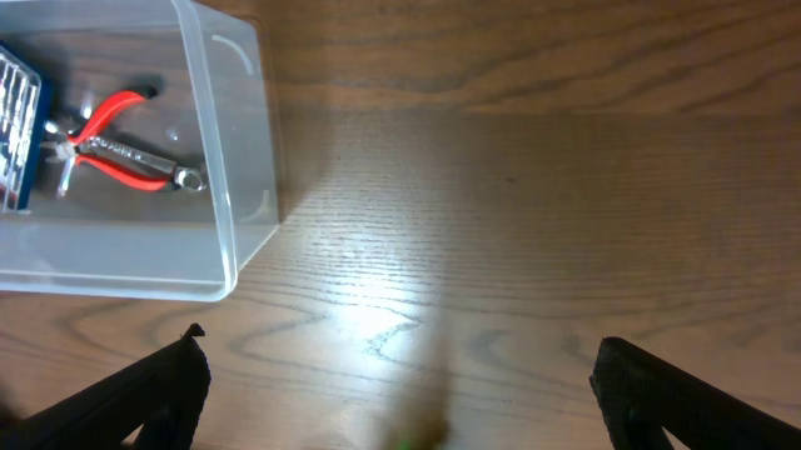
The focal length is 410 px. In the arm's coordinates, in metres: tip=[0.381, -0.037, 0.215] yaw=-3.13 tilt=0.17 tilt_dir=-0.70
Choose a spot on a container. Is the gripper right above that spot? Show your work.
Container: at (115, 241)
Spot straight below the gripper: (437, 176)
Gap right in the image ~ -0.276 m
Gap up in the image ~ -0.063 m
Image right, in the arm's axes = (cos(yaw), sin(yaw)) = (cos(-3.13), sin(-3.13)) = (-1.000, -0.012)
Image up, in the arm's axes = (-sin(yaw), cos(yaw)) = (0.012, -1.000)
Move = gap right * image right + gap up * image up = -0.276 * (-1.000, -0.012) + (-0.063) * (0.012, -1.000) = (0.275, 0.066) m
Goal = tip + move = (0.381, -0.037) + (0.275, 0.066) = (0.656, 0.029) m
Distance to move = sqrt(0.275**2 + 0.066**2) = 0.283 m
Lined up (within 0.02 m)? 0.283 >= 0.02, so no
